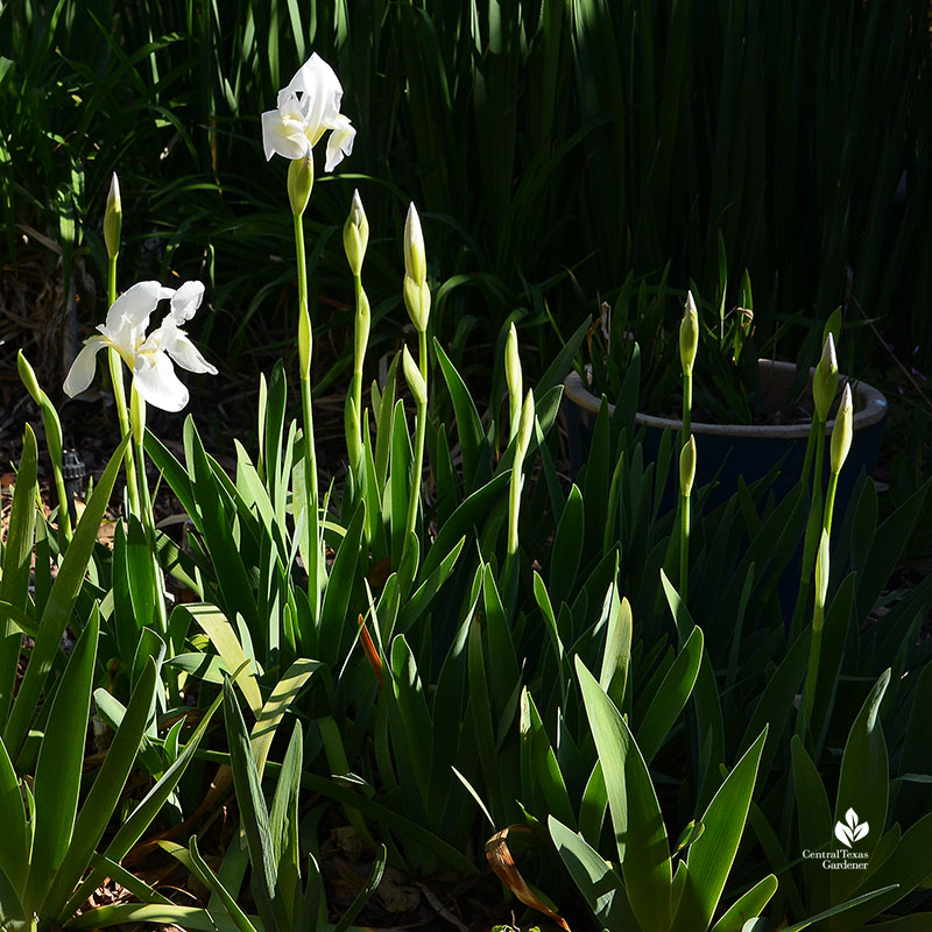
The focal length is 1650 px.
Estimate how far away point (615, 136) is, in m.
2.391
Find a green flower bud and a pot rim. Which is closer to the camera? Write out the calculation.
Green flower bud: pixel (513, 374), depth ~ 139.6 cm
Pot rim: pixel (777, 431), depth ~ 196.0 cm
Comparison: 139.6 < 196.0
Closer to the camera: green flower bud
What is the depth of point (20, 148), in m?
2.543
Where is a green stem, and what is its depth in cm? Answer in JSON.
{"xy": [306, 414], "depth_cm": 146.4}
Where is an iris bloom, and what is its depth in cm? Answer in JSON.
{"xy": [148, 346], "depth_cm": 133.8}
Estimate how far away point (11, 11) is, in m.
2.759
